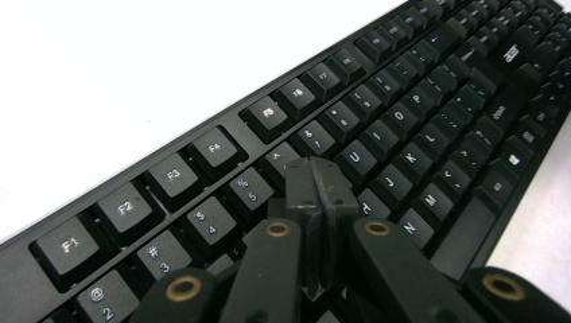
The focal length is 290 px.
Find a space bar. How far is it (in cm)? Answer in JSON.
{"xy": [457, 250], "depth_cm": 12.5}
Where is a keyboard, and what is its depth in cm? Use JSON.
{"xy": [423, 104], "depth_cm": 15.6}
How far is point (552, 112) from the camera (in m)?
0.18
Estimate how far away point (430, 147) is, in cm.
14.4
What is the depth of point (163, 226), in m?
0.10
